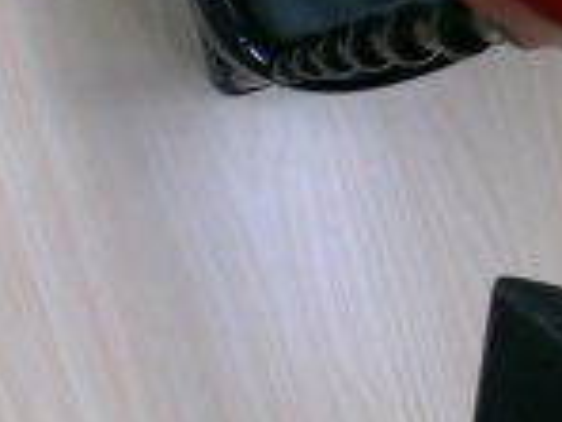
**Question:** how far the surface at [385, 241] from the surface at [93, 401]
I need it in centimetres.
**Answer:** 18.9 centimeters

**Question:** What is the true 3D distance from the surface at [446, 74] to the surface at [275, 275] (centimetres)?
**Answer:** 14.4 centimeters

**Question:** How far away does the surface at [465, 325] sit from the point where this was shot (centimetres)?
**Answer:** 50.5 centimeters

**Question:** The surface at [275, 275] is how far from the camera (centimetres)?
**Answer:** 47.3 centimeters

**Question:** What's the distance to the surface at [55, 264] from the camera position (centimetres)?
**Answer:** 44.1 centimeters

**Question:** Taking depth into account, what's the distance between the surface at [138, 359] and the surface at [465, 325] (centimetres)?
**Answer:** 19.2 centimeters

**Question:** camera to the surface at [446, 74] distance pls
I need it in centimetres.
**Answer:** 48.2 centimeters

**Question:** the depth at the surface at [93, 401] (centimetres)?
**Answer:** 45.4 centimeters

